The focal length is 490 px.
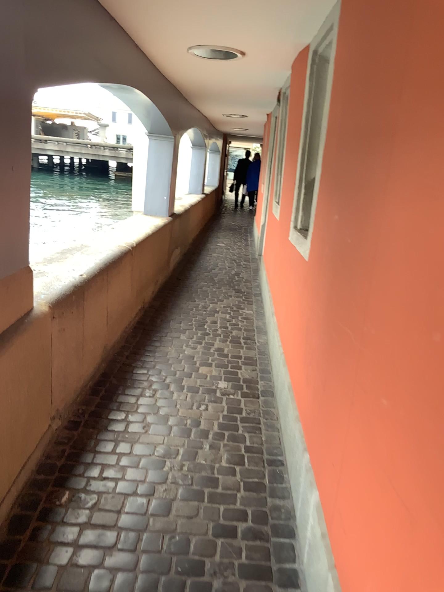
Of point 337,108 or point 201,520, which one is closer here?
point 337,108

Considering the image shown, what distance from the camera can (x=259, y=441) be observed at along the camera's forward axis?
8.11 ft

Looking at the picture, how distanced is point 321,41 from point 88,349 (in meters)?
2.12

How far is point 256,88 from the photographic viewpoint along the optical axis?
4.60 m

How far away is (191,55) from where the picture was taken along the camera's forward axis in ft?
11.3

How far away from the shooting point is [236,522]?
1.91 meters

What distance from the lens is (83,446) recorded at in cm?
230

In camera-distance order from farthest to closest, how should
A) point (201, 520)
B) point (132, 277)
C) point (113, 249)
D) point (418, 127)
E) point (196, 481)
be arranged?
1. point (132, 277)
2. point (113, 249)
3. point (196, 481)
4. point (201, 520)
5. point (418, 127)

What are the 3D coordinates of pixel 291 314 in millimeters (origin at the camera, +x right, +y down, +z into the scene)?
(359, 128, 2520)

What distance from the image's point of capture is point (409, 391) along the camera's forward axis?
36.0 inches

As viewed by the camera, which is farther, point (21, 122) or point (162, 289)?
point (162, 289)

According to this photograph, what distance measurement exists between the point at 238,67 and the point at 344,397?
9.98ft

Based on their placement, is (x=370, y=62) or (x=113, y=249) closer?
(x=370, y=62)

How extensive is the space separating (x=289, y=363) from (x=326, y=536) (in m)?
0.95

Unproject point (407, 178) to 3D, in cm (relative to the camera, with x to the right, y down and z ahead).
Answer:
(39, -23, 103)

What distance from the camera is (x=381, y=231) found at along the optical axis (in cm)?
119

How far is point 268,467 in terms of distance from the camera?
228 centimetres

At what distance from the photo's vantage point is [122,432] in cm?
244

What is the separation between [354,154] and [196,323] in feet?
8.77

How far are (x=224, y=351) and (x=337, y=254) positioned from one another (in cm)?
200

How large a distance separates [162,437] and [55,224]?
7.53 feet

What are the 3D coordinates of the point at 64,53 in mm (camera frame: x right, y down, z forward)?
(-674, -1019, 2123)

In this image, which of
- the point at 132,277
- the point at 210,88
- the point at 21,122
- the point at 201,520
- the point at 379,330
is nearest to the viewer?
the point at 379,330
